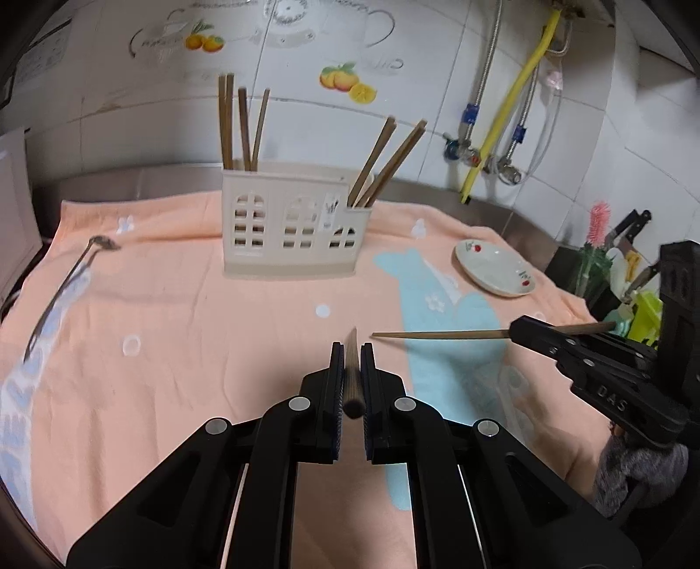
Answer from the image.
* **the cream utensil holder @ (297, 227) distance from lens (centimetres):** 32
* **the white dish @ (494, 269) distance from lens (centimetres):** 52
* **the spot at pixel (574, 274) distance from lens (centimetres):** 50
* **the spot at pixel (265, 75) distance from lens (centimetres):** 30
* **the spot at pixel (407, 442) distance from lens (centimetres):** 7
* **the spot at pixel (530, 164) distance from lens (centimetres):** 54
